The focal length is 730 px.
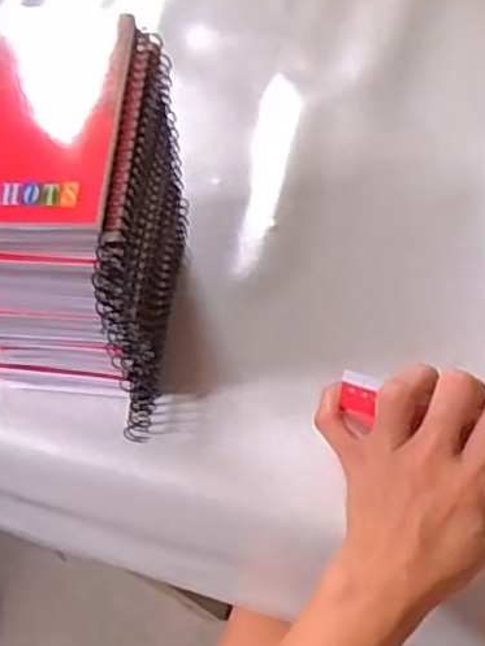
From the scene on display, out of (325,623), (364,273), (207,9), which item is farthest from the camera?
(207,9)

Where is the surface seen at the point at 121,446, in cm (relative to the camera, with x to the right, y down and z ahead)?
(-6.7, 7.1, 41.3)

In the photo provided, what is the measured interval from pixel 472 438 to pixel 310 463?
4.23 inches

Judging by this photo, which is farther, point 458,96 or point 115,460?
point 458,96

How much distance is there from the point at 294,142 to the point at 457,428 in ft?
0.949

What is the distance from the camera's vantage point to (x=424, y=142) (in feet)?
1.785

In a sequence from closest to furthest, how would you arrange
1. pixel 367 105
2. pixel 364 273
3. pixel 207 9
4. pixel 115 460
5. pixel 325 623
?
pixel 325 623 → pixel 115 460 → pixel 364 273 → pixel 367 105 → pixel 207 9

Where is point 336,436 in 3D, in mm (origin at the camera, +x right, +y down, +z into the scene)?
(48, 58, 363)

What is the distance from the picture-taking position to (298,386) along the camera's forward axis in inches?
17.19

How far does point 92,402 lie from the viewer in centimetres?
42.4

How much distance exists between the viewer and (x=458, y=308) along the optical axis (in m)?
0.465

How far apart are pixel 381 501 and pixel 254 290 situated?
7.09 inches

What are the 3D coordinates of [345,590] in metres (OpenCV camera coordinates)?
(0.050, 0.130, 0.341)

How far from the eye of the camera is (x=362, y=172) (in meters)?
0.523

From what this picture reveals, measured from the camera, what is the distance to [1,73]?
0.337 meters

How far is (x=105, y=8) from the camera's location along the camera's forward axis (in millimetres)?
609

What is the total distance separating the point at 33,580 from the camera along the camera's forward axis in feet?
3.522

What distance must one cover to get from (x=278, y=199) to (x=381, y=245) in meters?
0.080

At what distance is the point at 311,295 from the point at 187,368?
96 millimetres

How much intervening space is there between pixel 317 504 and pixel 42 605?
32.33 inches

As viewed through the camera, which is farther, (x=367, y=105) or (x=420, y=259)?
(x=367, y=105)

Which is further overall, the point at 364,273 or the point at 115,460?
the point at 364,273

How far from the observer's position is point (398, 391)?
32.9 centimetres
